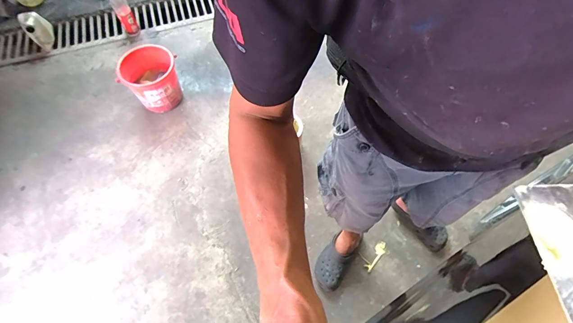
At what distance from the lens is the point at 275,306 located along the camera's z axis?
29.0cm

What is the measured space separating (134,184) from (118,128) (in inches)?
12.10

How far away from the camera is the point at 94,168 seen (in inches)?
55.46

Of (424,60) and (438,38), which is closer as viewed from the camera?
(438,38)

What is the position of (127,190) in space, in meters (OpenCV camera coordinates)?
(-0.660, 0.120, 1.339)

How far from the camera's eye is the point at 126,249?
1.237 m

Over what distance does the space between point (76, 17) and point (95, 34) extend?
0.744ft

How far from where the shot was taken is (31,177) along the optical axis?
1.371m

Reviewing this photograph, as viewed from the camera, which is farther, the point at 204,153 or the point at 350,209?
the point at 204,153

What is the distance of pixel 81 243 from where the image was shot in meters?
1.242

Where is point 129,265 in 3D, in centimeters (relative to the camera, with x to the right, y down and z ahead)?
(-58.9, 39.1, 121.2)

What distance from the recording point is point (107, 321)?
1.109 m

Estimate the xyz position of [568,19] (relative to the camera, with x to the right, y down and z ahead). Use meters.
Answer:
(0.172, -0.087, 0.198)

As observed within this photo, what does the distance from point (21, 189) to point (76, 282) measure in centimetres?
49.4

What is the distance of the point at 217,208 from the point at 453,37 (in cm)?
119.2

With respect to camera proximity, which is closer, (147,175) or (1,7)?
(147,175)

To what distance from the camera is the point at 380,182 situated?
1.979 ft

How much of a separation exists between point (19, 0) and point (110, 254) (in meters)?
1.736

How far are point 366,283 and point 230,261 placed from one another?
50.3 cm

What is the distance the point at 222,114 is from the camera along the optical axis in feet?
5.047

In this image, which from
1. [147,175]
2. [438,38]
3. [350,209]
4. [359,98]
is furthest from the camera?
[147,175]

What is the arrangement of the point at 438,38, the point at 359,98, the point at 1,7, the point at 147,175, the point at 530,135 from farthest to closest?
the point at 1,7 → the point at 147,175 → the point at 359,98 → the point at 530,135 → the point at 438,38

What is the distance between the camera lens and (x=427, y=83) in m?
0.297
